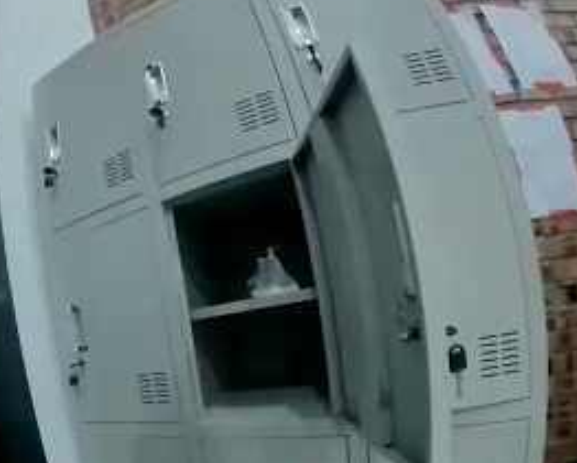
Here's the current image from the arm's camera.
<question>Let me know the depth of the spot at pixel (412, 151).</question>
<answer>approximately 21.8 inches</answer>
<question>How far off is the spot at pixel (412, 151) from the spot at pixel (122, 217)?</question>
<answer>approximately 20.6 inches</answer>
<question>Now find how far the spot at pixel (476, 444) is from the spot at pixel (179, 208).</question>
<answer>approximately 25.9 inches</answer>
